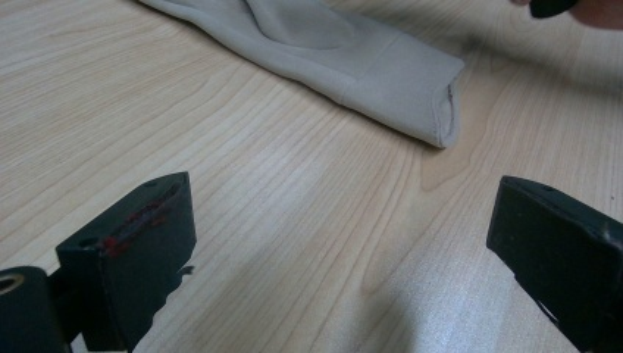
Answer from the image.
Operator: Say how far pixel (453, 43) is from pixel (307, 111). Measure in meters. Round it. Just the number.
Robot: 0.14
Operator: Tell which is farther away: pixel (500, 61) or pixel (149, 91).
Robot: pixel (500, 61)
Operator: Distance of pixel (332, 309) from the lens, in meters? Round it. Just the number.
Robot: 0.11
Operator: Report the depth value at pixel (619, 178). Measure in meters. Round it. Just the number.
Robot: 0.17
